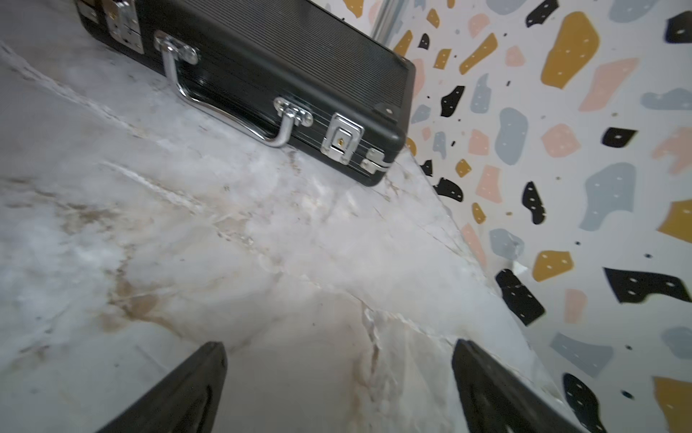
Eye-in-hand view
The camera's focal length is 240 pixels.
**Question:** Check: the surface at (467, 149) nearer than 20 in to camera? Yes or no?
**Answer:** yes

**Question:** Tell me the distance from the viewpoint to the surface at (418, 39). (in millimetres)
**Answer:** 390 mm

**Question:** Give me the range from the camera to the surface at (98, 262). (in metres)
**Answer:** 0.128 m

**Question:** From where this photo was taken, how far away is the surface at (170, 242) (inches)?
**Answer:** 5.8 in

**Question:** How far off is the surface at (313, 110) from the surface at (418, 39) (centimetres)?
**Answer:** 30.2 cm

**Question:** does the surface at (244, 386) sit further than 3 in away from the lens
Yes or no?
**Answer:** yes

